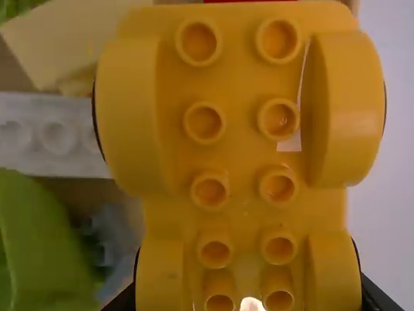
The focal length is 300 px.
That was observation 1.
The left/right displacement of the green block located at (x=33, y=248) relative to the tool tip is 2.8 in left.
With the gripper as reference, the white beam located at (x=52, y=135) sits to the left.
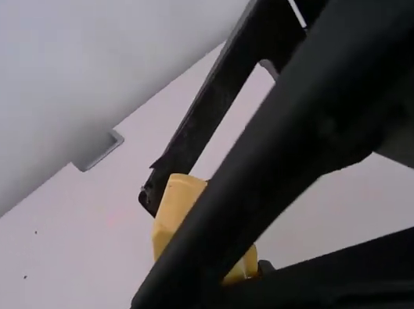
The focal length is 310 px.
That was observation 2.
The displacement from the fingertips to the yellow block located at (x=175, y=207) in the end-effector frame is 0.4 in left, 1.4 in up and 0.5 in back.
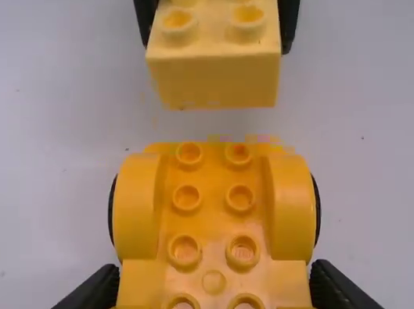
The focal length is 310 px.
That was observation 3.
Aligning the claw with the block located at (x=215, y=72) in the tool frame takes 0.0 in left and 2.4 in up.
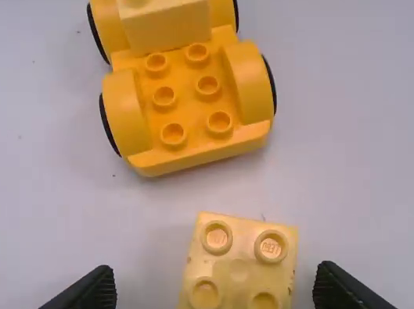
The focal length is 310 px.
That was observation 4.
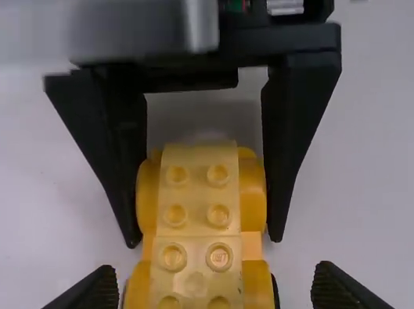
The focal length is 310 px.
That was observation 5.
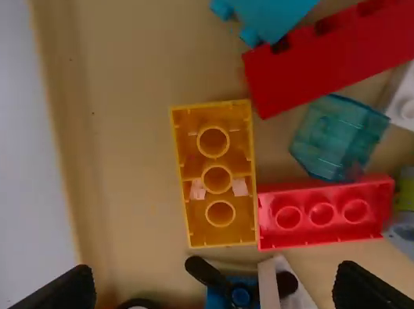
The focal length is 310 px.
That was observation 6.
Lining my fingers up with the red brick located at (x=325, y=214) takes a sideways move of 2.2 in right.
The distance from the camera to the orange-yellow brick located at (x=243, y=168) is 5.3 in.
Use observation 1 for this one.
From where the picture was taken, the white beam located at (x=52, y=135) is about 4.6 in away.
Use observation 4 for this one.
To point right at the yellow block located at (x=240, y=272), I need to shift 0.3 in right and 0.3 in up.
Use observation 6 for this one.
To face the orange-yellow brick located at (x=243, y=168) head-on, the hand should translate 0.5 in right and 0.5 in up.
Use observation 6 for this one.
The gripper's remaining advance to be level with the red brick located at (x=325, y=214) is 2.3 in.
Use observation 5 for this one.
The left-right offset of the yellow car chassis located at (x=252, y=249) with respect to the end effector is 0.6 in right.
